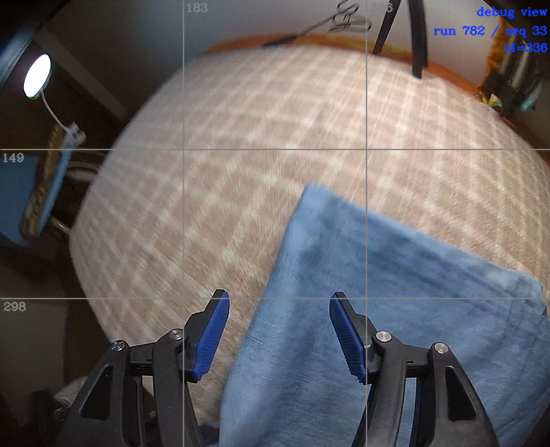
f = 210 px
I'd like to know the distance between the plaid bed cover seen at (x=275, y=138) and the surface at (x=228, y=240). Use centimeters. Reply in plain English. The direct distance between the plaid bed cover seen at (x=275, y=138) and the surface at (x=228, y=240) works out to 12.2 cm.
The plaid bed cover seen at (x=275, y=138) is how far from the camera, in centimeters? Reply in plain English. Seen from the camera, the plaid bed cover seen at (x=275, y=138) lies at a depth of 21.7 cm.
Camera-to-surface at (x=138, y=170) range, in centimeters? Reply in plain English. The distance between the camera and the surface at (x=138, y=170) comes out to 28.0 cm.
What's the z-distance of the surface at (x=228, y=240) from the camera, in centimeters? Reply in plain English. In camera coordinates, the surface at (x=228, y=240) has a depth of 19.8 cm.
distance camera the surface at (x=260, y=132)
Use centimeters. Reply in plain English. From the viewpoint of this photo, the surface at (x=260, y=132) is 22.5 cm away.
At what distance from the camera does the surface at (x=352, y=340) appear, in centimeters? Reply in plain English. The distance from the camera to the surface at (x=352, y=340) is 7.6 cm.
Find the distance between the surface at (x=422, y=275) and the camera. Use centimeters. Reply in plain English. Seen from the camera, the surface at (x=422, y=275) lies at a depth of 12.9 cm.
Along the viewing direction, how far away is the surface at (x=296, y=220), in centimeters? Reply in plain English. The depth of the surface at (x=296, y=220) is 16.8 cm.
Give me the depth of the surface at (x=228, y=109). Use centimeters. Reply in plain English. The depth of the surface at (x=228, y=109) is 25.6 cm.
